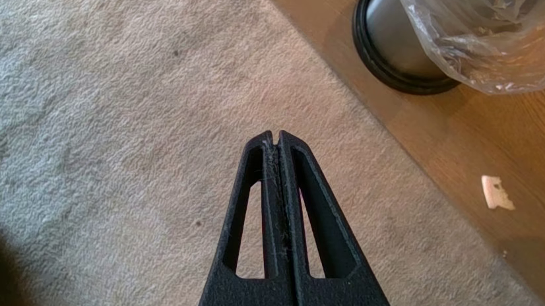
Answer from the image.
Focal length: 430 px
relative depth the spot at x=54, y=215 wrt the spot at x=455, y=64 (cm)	11.1
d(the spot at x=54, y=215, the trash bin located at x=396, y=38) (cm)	60.5
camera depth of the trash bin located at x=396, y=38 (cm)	70.2
